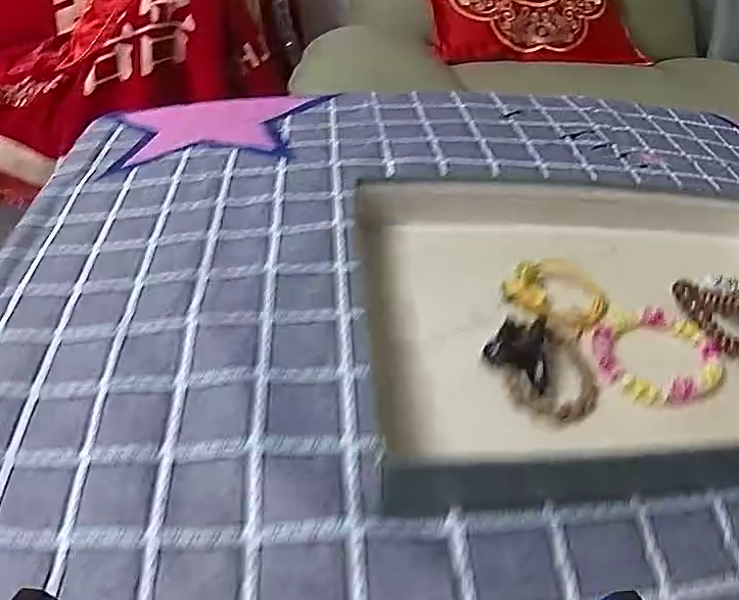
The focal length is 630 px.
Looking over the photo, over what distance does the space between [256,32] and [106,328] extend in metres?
0.76

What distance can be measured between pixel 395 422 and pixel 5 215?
103.4cm

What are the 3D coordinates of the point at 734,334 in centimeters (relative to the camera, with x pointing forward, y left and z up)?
(31.8, -20.8, -1.1)

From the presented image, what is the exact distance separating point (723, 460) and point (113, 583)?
0.817ft

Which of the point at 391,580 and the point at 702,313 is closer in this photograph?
the point at 391,580

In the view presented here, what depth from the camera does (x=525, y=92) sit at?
0.95 m

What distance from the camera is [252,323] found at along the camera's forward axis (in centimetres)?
32.4

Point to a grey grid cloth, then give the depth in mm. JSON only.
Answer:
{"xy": [220, 431], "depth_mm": 267}

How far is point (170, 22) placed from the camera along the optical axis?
87.0 cm

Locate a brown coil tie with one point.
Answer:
[721,319]

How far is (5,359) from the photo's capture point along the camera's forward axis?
0.995ft

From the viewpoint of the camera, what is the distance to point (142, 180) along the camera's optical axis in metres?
0.46

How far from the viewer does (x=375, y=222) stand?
0.39 meters

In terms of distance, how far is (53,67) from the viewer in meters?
1.02

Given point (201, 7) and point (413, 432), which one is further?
point (201, 7)

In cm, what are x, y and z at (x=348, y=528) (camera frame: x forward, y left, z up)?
(22.9, 0.8, -8.7)

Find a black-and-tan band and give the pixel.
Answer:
[537,370]

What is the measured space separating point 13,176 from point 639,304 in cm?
100.6

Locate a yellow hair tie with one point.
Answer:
(557, 290)

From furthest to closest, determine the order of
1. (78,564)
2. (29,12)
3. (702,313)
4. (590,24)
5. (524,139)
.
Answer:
(29,12) → (590,24) → (524,139) → (702,313) → (78,564)

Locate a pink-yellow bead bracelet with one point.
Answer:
(659,355)

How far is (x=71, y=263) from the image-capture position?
37.5cm
